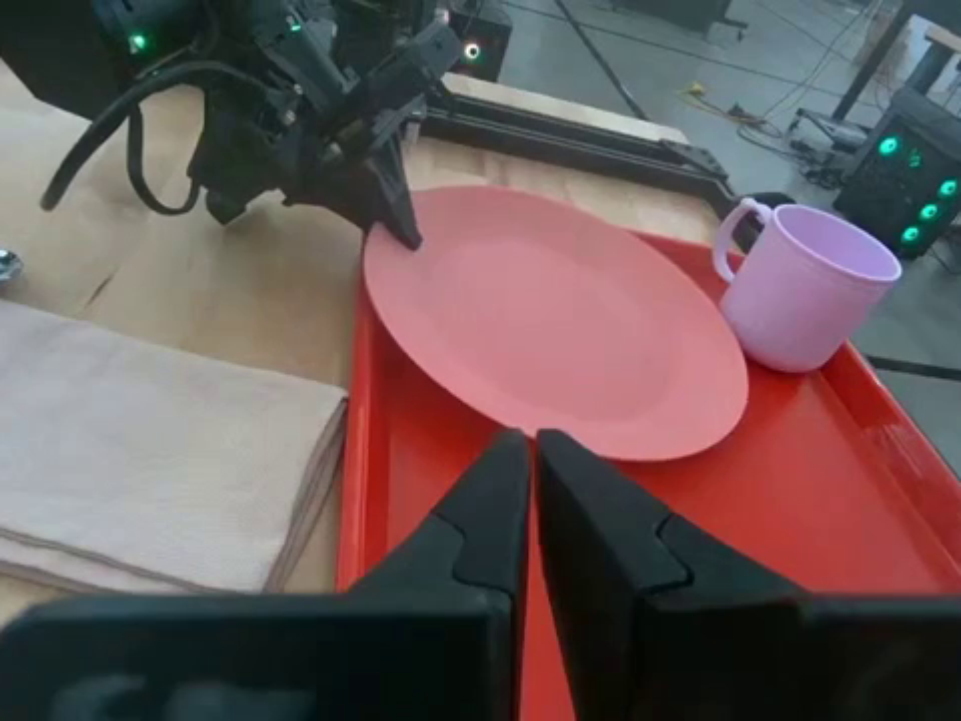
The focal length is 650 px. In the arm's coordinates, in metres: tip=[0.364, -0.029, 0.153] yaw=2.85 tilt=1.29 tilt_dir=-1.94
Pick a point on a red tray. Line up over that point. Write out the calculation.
Red tray: at (825, 489)
Going straight down, the gripper lands: below the picture
Gap right in the picture ≈ 0.238 m
Gap up in the picture ≈ 0.176 m
Picture right, in the arm's axes = (cos(yaw), sin(yaw)) = (cos(2.85), sin(2.85)) = (-0.958, 0.287)
Picture up, in the arm's axes = (-sin(yaw), cos(yaw)) = (-0.287, -0.958)
Move = gap right × picture right + gap up × picture up = 0.238 × (-0.958, 0.287) + 0.176 × (-0.287, -0.958) = (-0.279, -0.100) m
Goal = tip + move = (0.364, -0.029) + (-0.279, -0.100) = (0.085, -0.129) m
Length of the move = √((-0.279)² + (-0.100)²) = 0.296 m
Lined up before moving (within 0.02 m)? 0.296 ≥ 0.02, so no
